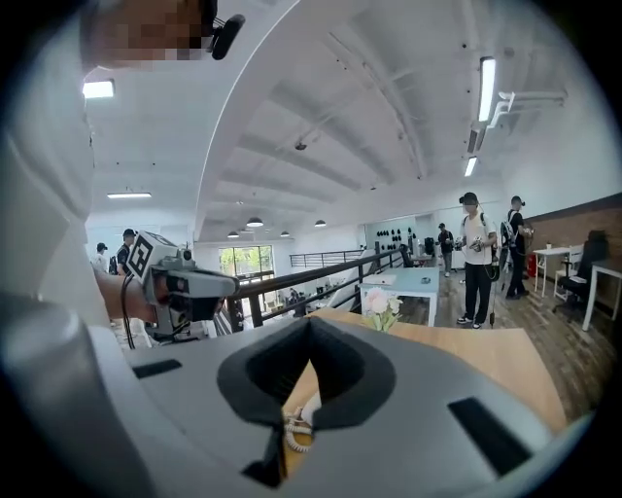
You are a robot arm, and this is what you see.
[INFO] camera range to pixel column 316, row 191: 618 cm
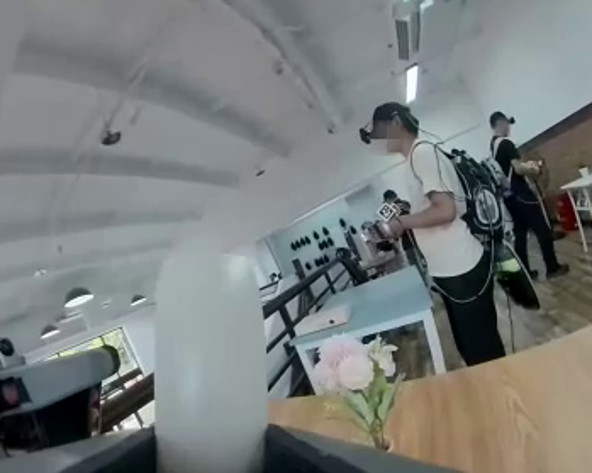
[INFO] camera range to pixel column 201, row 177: 547 cm
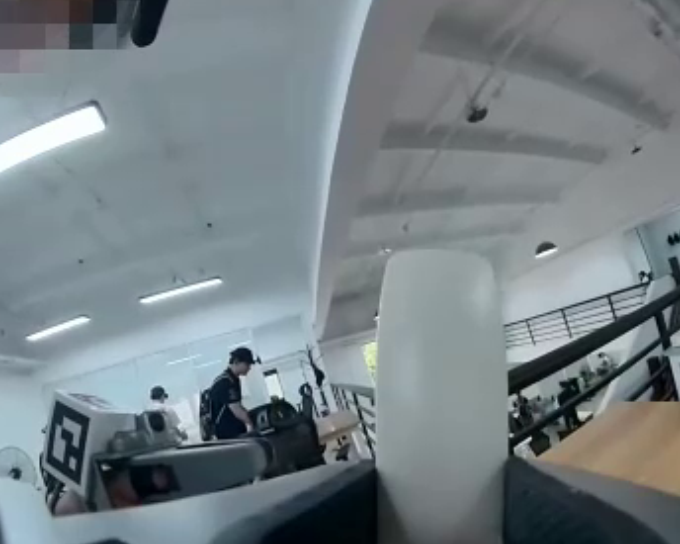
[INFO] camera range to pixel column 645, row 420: 52 cm
